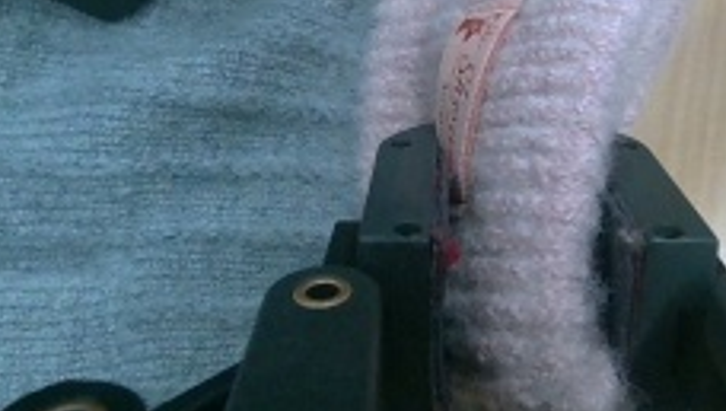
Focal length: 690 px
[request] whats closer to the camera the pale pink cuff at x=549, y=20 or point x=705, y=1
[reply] the pale pink cuff at x=549, y=20
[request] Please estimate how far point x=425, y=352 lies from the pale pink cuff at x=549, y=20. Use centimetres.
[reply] ~5.0 cm
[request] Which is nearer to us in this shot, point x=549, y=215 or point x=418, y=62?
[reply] point x=549, y=215
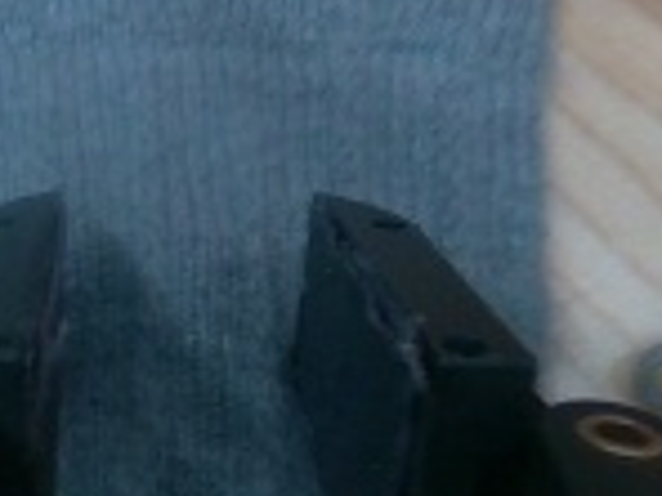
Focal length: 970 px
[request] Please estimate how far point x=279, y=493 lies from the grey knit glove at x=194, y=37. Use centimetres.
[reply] ~4.9 cm
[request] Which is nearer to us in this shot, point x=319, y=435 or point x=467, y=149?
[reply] point x=319, y=435
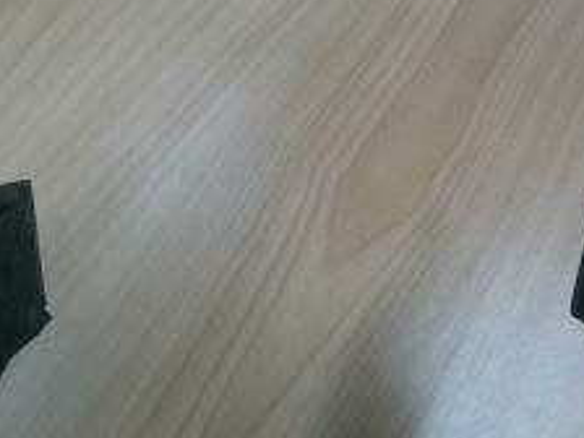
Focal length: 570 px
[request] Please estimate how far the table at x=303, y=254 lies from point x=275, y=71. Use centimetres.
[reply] ~6.1 cm
